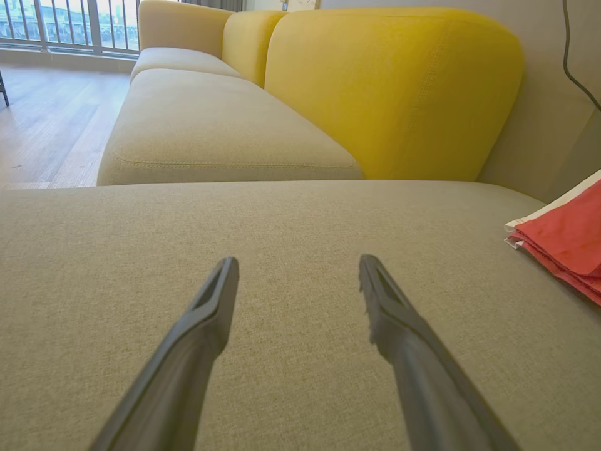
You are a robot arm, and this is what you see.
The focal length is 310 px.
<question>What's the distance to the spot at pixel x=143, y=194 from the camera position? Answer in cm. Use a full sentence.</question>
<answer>From the lens, the spot at pixel x=143, y=194 is about 36.4 cm away.</answer>
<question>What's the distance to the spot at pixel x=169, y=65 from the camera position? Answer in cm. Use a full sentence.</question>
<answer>From the lens, the spot at pixel x=169, y=65 is about 154.4 cm away.</answer>
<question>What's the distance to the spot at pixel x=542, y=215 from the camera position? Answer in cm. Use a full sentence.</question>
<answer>From the lens, the spot at pixel x=542, y=215 is about 37.3 cm away.</answer>
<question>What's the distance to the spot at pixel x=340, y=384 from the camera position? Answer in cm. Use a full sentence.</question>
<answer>From the lens, the spot at pixel x=340, y=384 is about 19.2 cm away.</answer>
